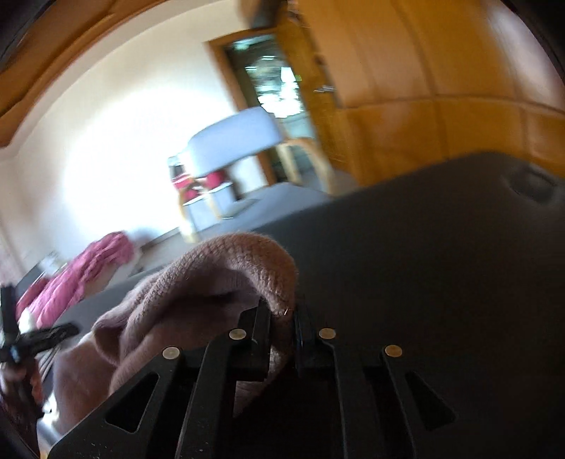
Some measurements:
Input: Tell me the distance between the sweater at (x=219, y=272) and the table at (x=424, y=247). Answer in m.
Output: My estimate is 0.25 m.
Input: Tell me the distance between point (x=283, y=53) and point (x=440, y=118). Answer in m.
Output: My estimate is 2.52 m.
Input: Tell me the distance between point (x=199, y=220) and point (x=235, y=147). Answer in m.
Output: My estimate is 1.49 m.
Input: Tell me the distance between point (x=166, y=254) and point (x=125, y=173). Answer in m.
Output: My estimate is 1.22 m.
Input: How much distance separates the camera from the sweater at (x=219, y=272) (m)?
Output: 0.11 m or so.
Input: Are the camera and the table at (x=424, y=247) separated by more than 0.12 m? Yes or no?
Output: Yes
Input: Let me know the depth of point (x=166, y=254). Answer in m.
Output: Roughly 2.13 m.
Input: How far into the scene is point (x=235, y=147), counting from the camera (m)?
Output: I'd estimate 0.96 m.
